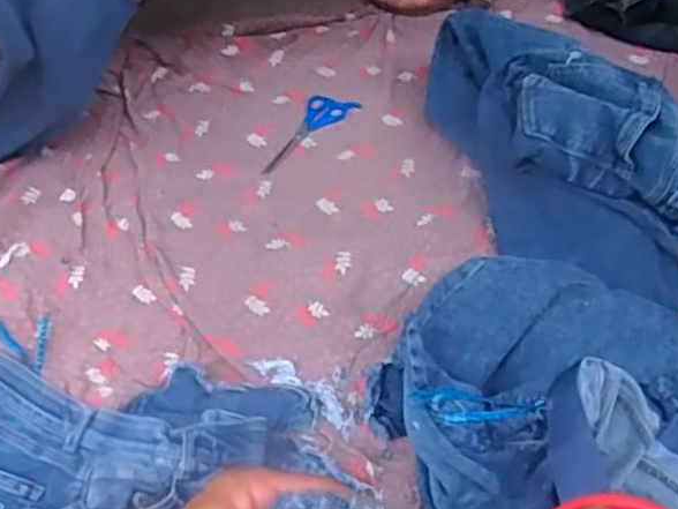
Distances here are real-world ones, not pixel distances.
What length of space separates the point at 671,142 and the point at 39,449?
2.499ft

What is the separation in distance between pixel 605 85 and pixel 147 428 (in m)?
0.63

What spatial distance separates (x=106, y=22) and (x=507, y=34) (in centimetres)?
48.5

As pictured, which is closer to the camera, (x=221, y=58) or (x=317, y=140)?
(x=317, y=140)

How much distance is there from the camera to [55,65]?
0.92 metres

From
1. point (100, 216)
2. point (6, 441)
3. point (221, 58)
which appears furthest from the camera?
point (221, 58)

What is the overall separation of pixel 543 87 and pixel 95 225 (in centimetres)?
55.9

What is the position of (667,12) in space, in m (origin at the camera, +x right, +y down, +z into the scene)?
(0.435, -0.321, 1.026)

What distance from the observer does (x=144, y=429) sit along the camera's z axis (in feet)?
2.78

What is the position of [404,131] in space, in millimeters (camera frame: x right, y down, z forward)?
(85, -160, 1004)

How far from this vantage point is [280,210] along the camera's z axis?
0.96 m

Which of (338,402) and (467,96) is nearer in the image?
(338,402)

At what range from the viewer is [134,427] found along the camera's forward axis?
2.809ft

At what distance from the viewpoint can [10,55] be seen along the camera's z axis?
2.914ft

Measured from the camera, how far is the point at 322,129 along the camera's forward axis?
1.02 metres

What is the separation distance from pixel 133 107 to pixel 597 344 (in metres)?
0.69

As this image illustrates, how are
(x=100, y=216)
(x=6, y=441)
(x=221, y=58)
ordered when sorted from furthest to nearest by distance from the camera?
1. (x=221, y=58)
2. (x=100, y=216)
3. (x=6, y=441)

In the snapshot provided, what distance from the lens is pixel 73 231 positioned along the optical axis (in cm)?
95.3

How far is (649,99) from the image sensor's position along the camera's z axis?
2.715 ft

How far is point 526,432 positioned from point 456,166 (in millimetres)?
352

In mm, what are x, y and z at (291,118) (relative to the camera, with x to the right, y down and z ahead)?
(-65, -184, 1043)

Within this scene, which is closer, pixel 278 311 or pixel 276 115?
pixel 278 311

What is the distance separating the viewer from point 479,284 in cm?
83.2
